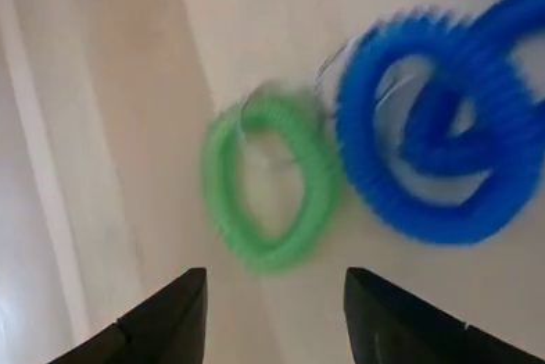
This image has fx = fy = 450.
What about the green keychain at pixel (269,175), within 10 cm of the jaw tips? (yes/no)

Yes

